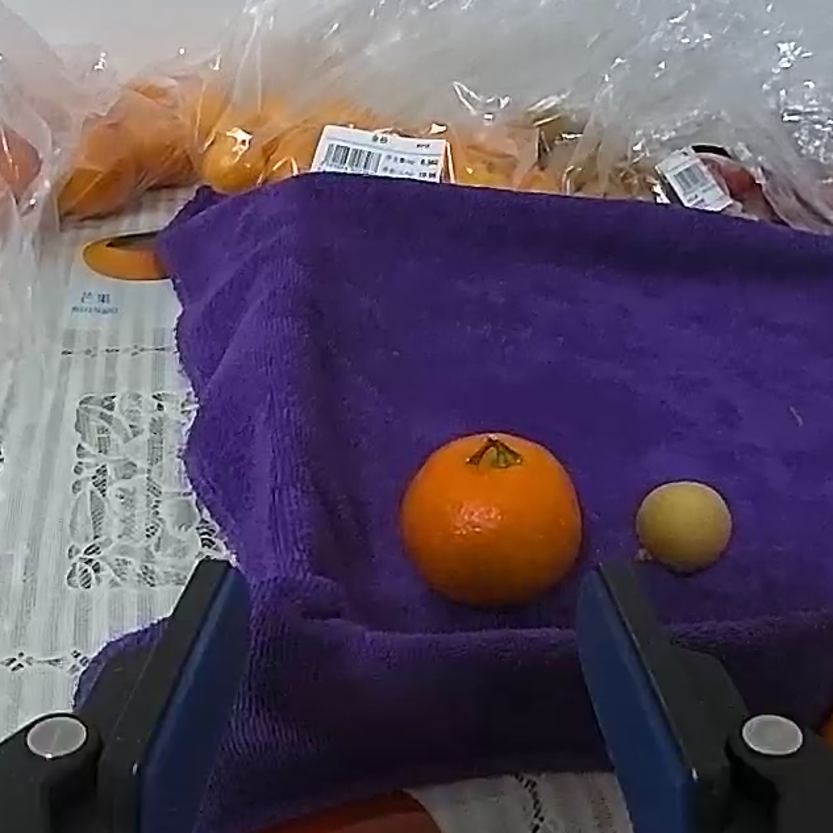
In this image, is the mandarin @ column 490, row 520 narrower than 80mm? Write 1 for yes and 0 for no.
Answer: 1
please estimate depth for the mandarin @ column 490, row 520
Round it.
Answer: 18cm.
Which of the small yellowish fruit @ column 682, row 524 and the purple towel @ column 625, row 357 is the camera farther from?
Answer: The purple towel.
